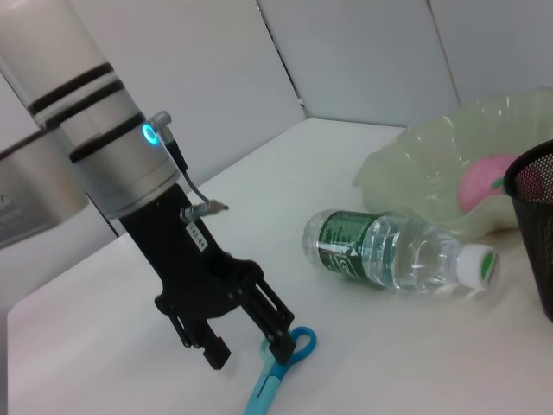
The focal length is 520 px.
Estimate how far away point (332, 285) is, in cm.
49.6
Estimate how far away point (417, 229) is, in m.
0.417
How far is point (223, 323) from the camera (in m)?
0.521
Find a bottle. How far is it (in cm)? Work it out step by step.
Location: (397, 254)
Endpoints: (393, 290), (407, 218)
Apparent size = √((407 − 393)² + (290 − 218)²) = 73 px
True size ≈ 6.1 cm
Distance = focal length × true size ÷ apparent size = 520 × 6.1 ÷ 73 = 43.5 cm
